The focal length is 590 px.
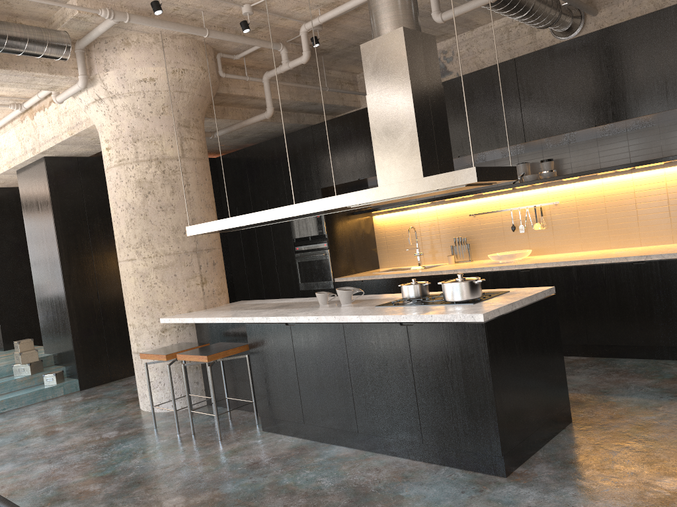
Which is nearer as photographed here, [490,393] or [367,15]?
[490,393]

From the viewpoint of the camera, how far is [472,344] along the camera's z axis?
336 cm

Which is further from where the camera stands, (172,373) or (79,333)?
(79,333)

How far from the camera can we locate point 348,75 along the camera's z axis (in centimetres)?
837

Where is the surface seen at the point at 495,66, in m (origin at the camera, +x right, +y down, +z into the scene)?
(1.60, -1.91, 5.98)

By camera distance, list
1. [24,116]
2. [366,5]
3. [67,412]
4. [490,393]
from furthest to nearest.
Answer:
[24,116] → [67,412] → [366,5] → [490,393]

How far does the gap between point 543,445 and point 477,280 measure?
1.11 metres

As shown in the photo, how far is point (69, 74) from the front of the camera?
5455mm

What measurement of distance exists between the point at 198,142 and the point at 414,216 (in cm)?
325

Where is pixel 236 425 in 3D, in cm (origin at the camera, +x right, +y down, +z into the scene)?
(-88, 149, 507)

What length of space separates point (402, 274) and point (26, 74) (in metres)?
4.44

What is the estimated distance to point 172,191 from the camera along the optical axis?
584cm

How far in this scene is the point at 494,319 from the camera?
339 centimetres

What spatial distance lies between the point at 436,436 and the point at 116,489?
2.19 meters

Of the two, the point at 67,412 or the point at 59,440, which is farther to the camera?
the point at 67,412

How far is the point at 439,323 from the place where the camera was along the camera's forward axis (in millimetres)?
3497

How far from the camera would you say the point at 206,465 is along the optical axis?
13.8ft

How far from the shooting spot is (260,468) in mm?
4002

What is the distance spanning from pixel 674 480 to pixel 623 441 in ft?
1.90

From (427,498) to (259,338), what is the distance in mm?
1957

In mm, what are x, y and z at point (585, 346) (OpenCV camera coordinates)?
(2402, 904, 5703)

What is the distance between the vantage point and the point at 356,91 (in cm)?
783

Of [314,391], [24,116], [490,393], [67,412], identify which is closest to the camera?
[490,393]
